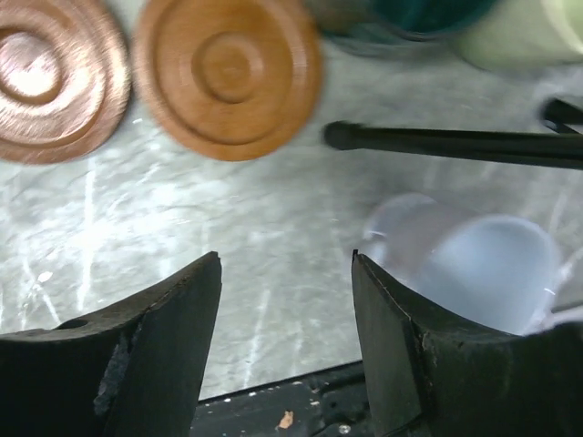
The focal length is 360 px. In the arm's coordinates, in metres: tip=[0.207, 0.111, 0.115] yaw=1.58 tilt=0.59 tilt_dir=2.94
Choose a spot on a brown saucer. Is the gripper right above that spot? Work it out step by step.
Brown saucer: pixel (228, 68)
Spot straight below the gripper: (271, 198)
Error right in the image: about -0.023 m
Error up in the image: about 0.083 m
Image right, in the arm's axes = (cos(yaw), sin(yaw)) = (cos(1.58), sin(1.58)) = (-0.009, 1.000)
Image up, in the arm's axes = (-sin(yaw), cos(yaw)) = (-1.000, -0.009)
Move = error right * image right + error up * image up = -0.023 * (-0.009, 1.000) + 0.083 * (-1.000, -0.009) = (-0.083, -0.024) m
New position = tip + move = (0.207, 0.111) + (-0.083, -0.024) = (0.124, 0.087) m
Distance to move = sqrt((-0.083)^2 + (-0.024)^2) = 0.086 m
Lined up (within 0.02 m)? 0.086 >= 0.02, so no
